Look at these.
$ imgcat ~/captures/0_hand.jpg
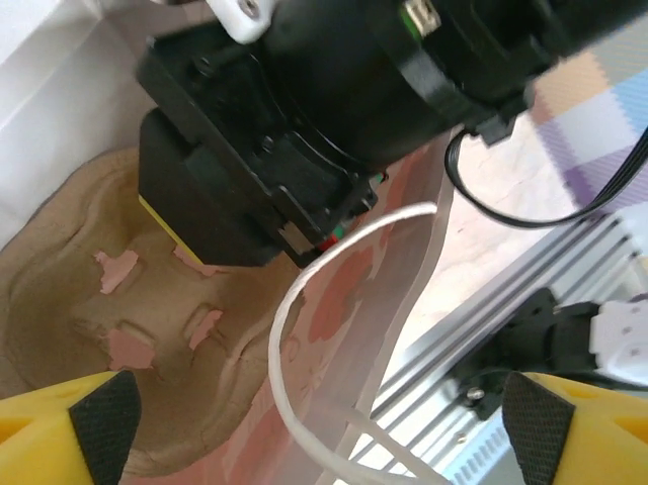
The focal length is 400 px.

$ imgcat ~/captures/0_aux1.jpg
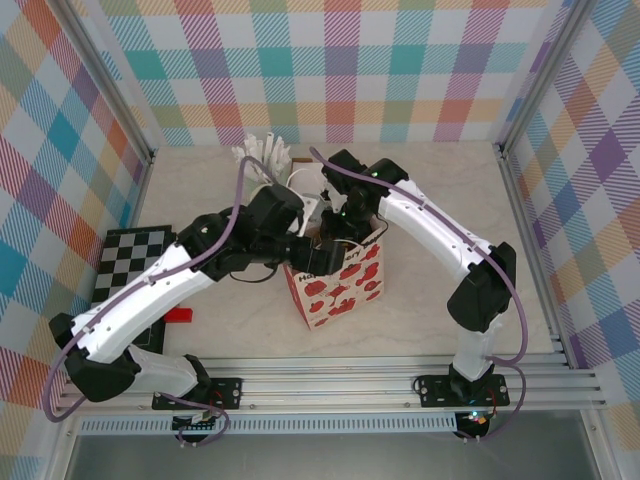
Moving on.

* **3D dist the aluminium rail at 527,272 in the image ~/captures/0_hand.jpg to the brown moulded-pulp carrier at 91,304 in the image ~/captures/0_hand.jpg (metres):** 0.528
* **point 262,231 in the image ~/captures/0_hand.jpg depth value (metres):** 0.129
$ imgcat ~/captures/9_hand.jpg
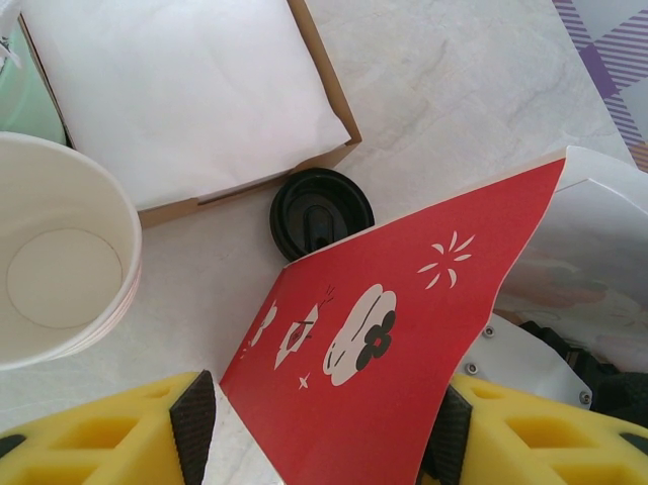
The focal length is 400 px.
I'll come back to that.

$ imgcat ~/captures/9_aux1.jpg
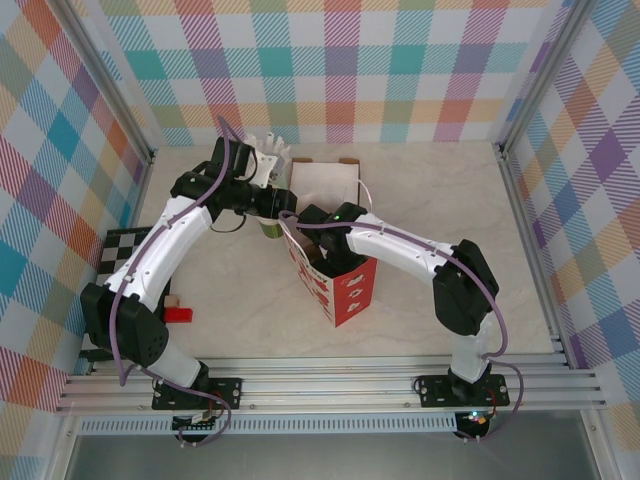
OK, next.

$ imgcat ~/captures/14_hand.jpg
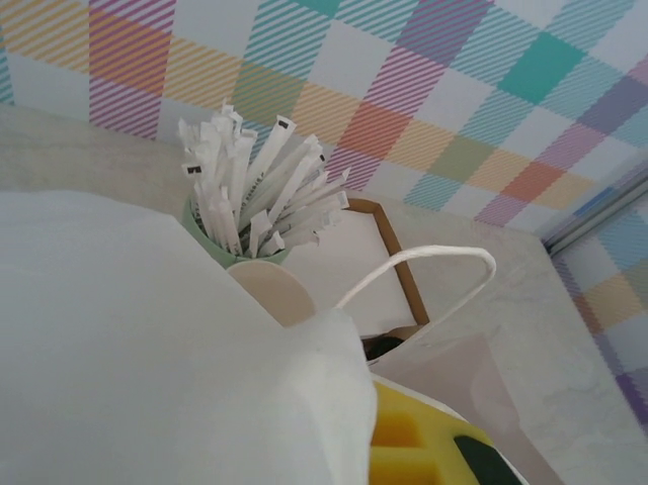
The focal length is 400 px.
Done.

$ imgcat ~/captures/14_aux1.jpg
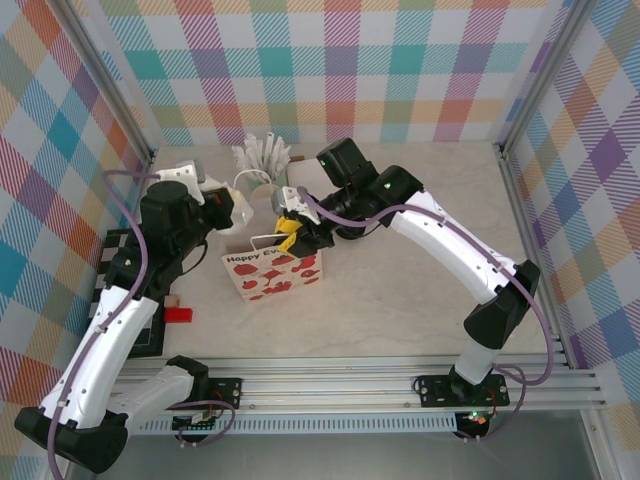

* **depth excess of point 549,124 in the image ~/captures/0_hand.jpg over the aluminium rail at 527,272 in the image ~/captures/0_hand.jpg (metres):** 0.113
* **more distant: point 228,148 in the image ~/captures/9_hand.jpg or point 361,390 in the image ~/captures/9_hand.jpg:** point 228,148 in the image ~/captures/9_hand.jpg
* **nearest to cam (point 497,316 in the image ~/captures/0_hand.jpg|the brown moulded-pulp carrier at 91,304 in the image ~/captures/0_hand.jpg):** brown moulded-pulp carrier at 91,304 in the image ~/captures/0_hand.jpg
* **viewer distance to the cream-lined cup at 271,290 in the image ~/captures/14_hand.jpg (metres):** 0.354
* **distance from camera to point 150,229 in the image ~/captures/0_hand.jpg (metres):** 0.173
